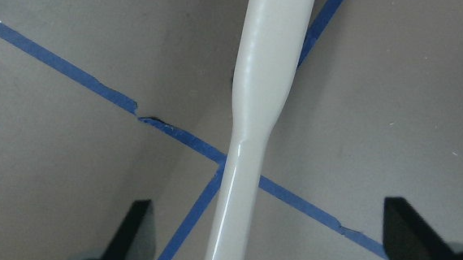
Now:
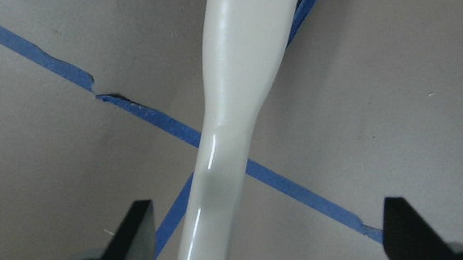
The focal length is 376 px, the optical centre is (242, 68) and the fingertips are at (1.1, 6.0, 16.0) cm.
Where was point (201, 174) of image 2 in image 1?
[229, 176]
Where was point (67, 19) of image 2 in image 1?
[120, 58]
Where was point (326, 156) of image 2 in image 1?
[313, 170]
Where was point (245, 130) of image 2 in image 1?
[262, 143]
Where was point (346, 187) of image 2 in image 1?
[328, 195]
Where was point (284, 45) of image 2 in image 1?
[292, 78]
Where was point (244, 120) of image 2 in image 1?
[261, 135]
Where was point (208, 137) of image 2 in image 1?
[234, 148]
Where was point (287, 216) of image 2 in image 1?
[282, 219]
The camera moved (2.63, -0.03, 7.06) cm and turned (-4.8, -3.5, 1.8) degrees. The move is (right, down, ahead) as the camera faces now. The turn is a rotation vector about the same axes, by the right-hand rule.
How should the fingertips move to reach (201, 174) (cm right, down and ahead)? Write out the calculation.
Same point in image 1: (229, 176)
Lens distortion: small
With the camera's turn undone = (229, 176) rotated by (4.8, 3.5, -1.8) degrees = (255, 143)
Parallax in x = 255 - 201 = 54 px
Pixels from centre = 255 - 242 = 13 px
Depth = (focal length · move right - pixels from centre · move ahead) / parallax = (376 · 2.63 - 13 · 7.06) / 54 = (988.88 - 91.78) / 54 = 897.1 / 54 = 16.6 cm
Right of the camera = (x - centre x) · depth / focal length = (201 - 242) · 16.6 / 376 = -1.8 cm
Down from the camera = (y - centre y) · depth / focal length = (174 - 68) · 16.6 / 376 = 4.7 cm
From the fingertips = (right, down, depth) - fingertips = (-1.8, 4.7, 16.6) - (1.1, 6.0, 16.0) = (-2.9, -1.3, 0.6) cm
Between the fingers? maybe
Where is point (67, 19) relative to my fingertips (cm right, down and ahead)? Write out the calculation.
Same point in image 1: (120, 58)
Lens distortion: small
With the camera's turn undone = (120, 58) rotated by (4.8, 3.5, -1.8) degrees = (144, 30)
Parallax in x = 144 - 67 = 77 px
Pixels from centre = 144 - 242 = -98 px
Depth = (focal length · move right - pixels from centre · move ahead) / parallax = (376 · 2.63 - (-98) · 7.06) / 77 = (988.88 - (-691.88)) / 77 = 1680.76 / 77 = 21.8 cm
Right of the camera = (x - centre x) · depth / focal length = (67 - 242) · 21.8 / 376 = -10.1 cm
Down from the camera = (y - centre y) · depth / focal length = (19 - 68) · 21.8 / 376 = -2.8 cm
From the fingertips = (right, down, depth) - fingertips = (-10.1, -2.8, 21.8) - (1.1, 6.0, 16.0) = (-11.2, -8.8, 5.8) cm
Between the fingers? no
